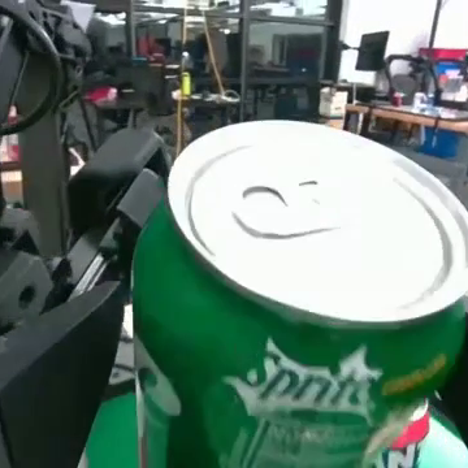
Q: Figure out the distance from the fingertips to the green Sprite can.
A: 4.3 cm
